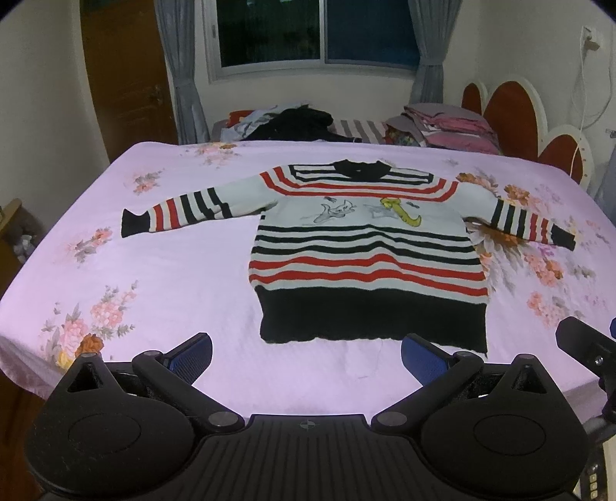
The bed at (173, 278) is at a depth of 47 cm.
Seen from the camera, the point at (482, 266) lies at a depth of 48 cm.
Measured from the camera, the point at (104, 83) is 163 cm away.
When the point at (142, 377) and the point at (360, 300) are compared by camera distance, the farther is the point at (360, 300).
